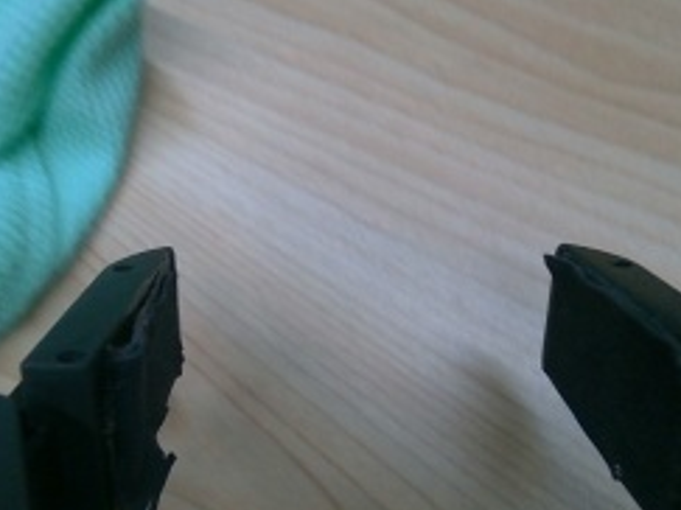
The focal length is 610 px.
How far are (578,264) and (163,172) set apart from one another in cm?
9.2

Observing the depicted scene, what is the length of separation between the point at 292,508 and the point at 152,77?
0.107 m

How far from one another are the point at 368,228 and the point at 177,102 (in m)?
0.058

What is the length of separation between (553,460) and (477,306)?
32mm

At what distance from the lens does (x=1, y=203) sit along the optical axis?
0.395ft

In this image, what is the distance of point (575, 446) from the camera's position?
0.376ft

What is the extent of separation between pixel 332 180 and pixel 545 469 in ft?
0.238

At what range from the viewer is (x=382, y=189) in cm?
13.8

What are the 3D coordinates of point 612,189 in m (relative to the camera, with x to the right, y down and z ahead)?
(0.061, -0.015, 0.140)

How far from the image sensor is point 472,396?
11.8 cm

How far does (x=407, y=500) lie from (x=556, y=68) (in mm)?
110

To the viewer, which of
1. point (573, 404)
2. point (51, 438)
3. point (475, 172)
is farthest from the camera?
point (475, 172)

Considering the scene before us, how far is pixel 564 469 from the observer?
0.113 metres

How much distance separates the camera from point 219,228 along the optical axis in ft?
0.433

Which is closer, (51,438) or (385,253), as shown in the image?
(51,438)

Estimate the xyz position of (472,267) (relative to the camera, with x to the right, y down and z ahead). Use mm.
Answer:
(28, 3, 130)

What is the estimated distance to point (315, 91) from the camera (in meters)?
0.149

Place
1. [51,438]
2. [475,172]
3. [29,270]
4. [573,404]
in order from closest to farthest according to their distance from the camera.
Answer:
[51,438] → [573,404] → [29,270] → [475,172]

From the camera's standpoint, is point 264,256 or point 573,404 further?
point 264,256

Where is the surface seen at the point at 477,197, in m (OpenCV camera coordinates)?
(0.031, -0.013, 0.137)

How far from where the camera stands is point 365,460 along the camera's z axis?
11.2 centimetres

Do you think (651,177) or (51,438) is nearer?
(51,438)

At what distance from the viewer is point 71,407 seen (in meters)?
0.063
